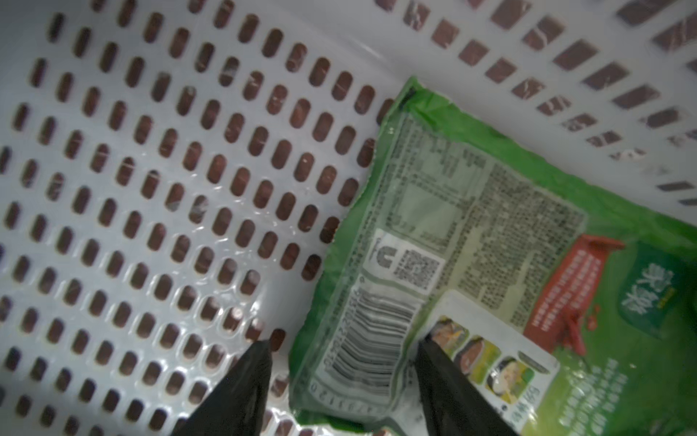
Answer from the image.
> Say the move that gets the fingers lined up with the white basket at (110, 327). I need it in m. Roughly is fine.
left 0.09 meters, then up 0.01 meters
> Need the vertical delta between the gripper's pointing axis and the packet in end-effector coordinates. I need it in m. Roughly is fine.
up 0.04 meters
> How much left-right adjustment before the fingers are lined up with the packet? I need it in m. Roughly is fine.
right 0.05 meters
